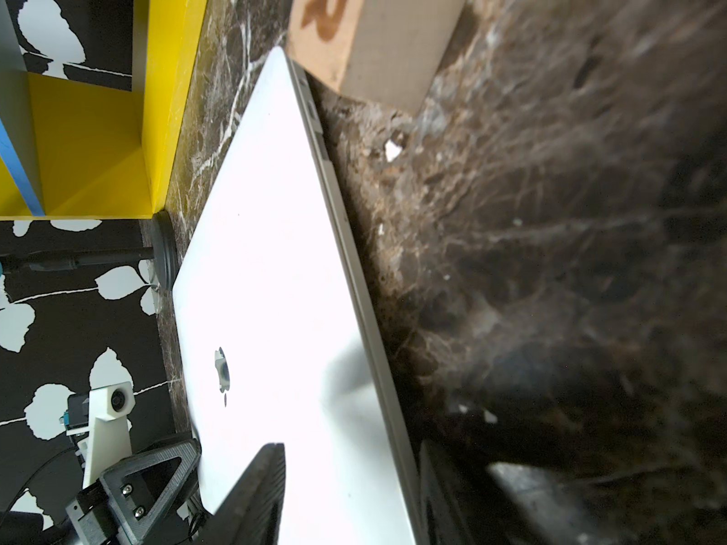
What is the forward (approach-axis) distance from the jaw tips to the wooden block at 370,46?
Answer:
~2 centimetres
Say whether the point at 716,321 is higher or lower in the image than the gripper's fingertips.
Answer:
higher
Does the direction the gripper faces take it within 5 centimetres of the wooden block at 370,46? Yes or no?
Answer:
no
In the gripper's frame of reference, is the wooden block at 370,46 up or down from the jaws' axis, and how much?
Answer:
10 centimetres up
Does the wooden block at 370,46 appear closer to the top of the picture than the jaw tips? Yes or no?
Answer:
yes
